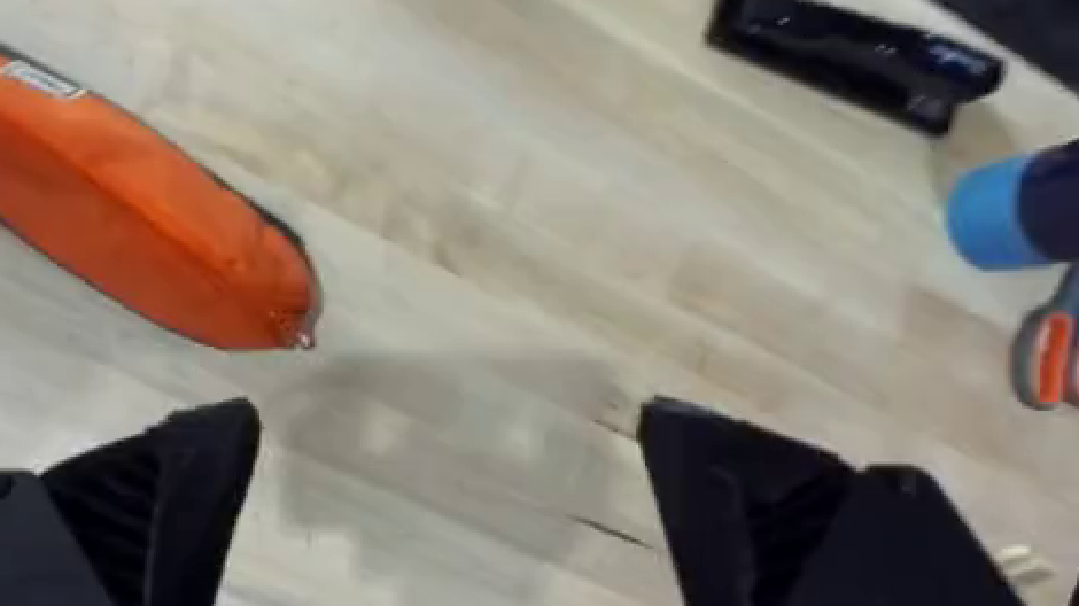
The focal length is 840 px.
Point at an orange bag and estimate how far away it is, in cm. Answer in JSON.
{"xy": [37, 148], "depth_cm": 38.3}
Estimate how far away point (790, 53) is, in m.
0.53
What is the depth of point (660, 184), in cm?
53.7
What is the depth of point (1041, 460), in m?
0.59
